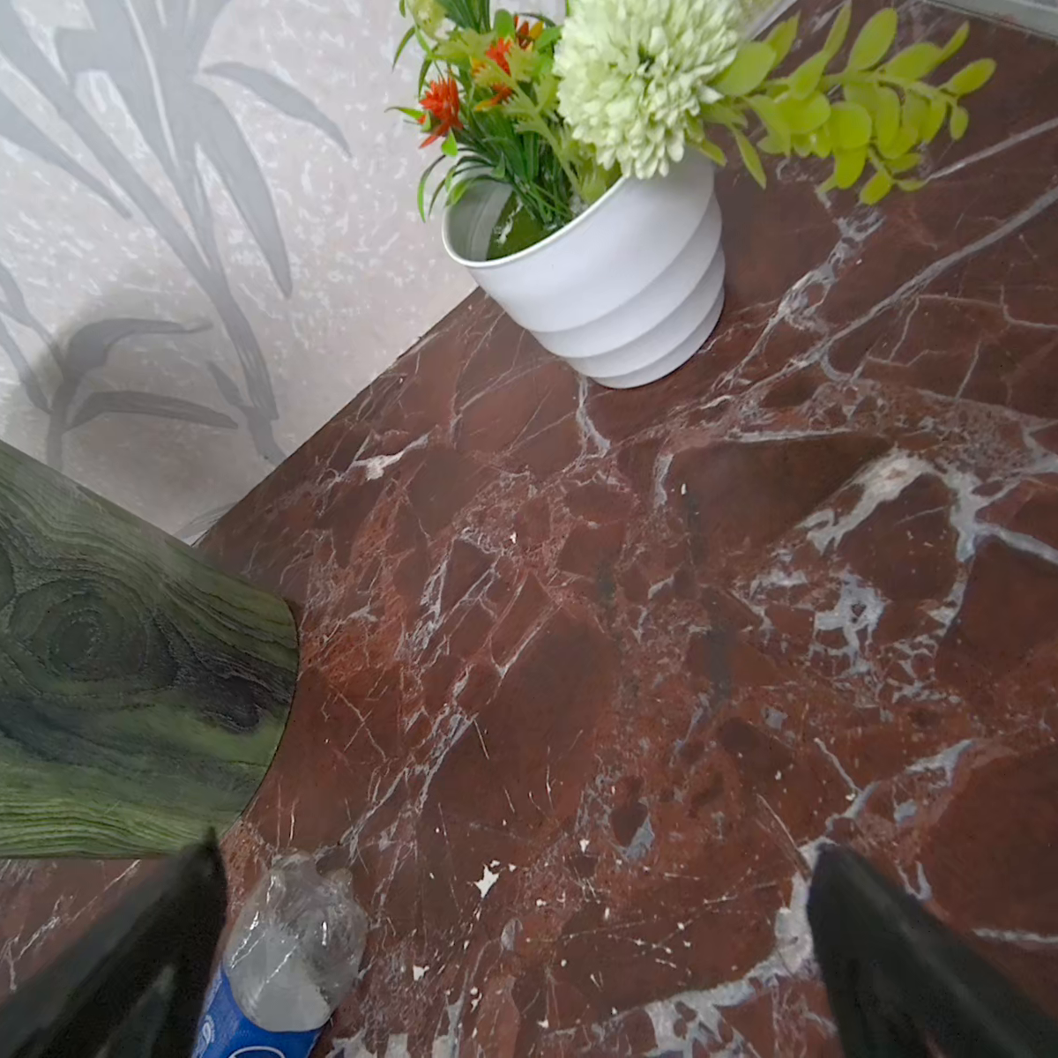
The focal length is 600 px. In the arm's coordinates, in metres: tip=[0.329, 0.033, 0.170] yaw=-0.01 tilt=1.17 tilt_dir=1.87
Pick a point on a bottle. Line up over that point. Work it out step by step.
Bottle: at (279, 989)
Where the gripper would land: (777, 922)
Gap right in the image ≈ -0.205 m
Gap up in the image ≈ -0.017 m
Image right, in the arm's axes = (cos(yaw), sin(yaw)) = (cos(-0.01), sin(-0.01)) = (1.000, -0.010)
Image up, in the arm's axes = (-sin(yaw), cos(yaw)) = (0.010, 1.000)
Move = gap right × image right + gap up × image up = -0.205 × (1.000, -0.010) + (-0.017) × (0.010, 1.000) = (-0.205, -0.015) m
New position = tip + move = (0.329, 0.033) + (-0.205, -0.015) = (0.124, 0.018) m
Length of the move = √((-0.205)² + (-0.015)²) = 0.206 m
Lined up before moving (within 0.02 m)? 0.206 ≥ 0.02, so no
